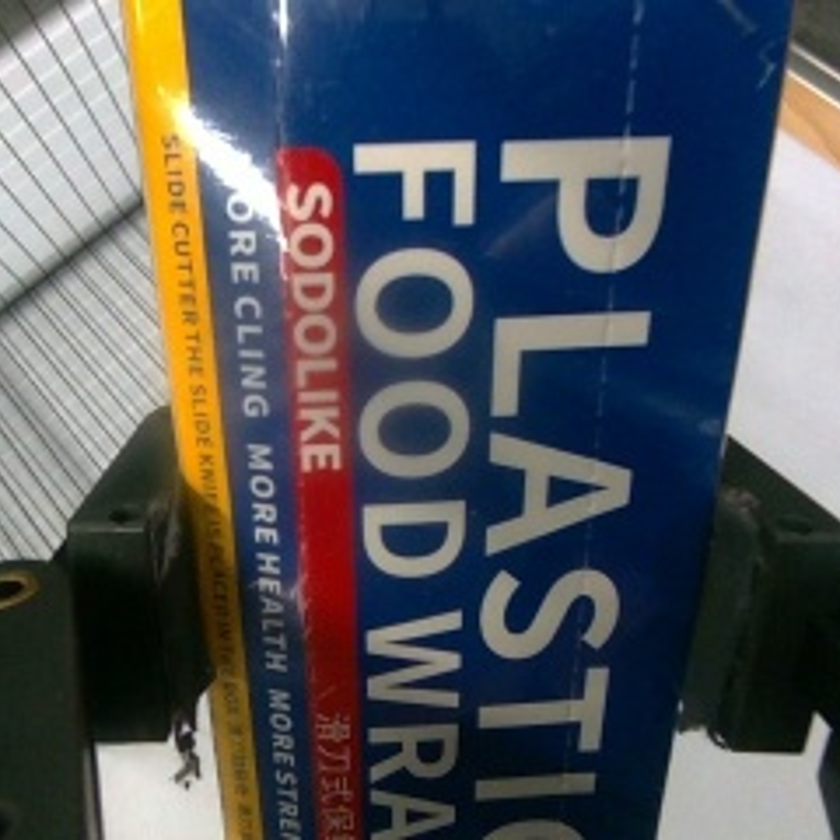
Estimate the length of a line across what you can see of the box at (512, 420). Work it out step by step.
Actual size ≈ 4.7 cm
Edges: (176, 420), (722, 420)
Size in pixels = 722 − 176 = 546 px
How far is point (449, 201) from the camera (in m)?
0.058
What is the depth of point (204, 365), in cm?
6.4
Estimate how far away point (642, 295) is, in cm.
6.1
